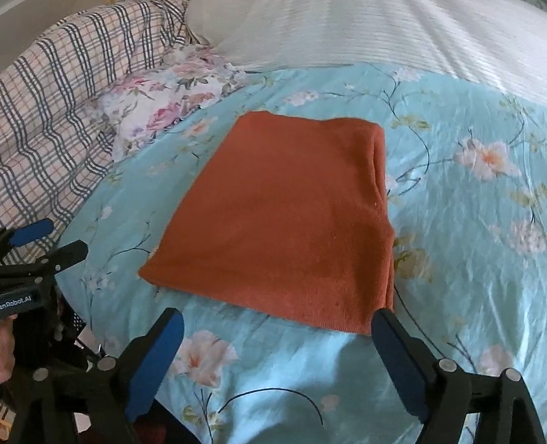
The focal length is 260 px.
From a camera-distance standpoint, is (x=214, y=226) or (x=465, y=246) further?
(x=214, y=226)

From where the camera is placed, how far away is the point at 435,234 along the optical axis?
0.707 feet

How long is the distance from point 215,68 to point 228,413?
0.793 meters

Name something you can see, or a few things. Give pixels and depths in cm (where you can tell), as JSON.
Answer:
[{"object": "white striped cover", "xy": [386, 15]}, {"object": "pink floral cloth", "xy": [164, 95], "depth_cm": 57.7}, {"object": "plaid blanket", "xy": [46, 100]}]

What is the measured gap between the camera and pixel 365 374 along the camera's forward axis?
0.151 m

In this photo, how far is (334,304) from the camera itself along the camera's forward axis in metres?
0.178

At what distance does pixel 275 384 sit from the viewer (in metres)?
0.165

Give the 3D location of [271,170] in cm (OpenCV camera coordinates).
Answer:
(-0.3, -5.9, 29.4)

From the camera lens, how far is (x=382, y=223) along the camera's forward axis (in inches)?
7.82

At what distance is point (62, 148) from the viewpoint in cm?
42.7

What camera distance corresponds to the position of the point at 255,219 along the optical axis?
24.6 centimetres

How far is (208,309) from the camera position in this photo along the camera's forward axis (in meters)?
0.218

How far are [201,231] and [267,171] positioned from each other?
0.101m

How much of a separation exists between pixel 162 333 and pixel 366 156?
257 millimetres

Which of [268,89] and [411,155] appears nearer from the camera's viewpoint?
[411,155]

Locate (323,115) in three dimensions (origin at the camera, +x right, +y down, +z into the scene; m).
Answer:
(0.088, -0.190, 0.429)

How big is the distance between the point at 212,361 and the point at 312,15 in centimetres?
67.4

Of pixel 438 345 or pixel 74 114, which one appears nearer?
pixel 438 345
